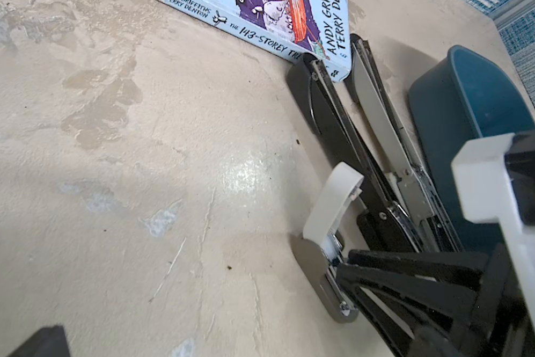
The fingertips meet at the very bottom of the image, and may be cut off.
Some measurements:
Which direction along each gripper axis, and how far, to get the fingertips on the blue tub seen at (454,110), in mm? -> right: 230mm, down: 51mm, forward: 281mm
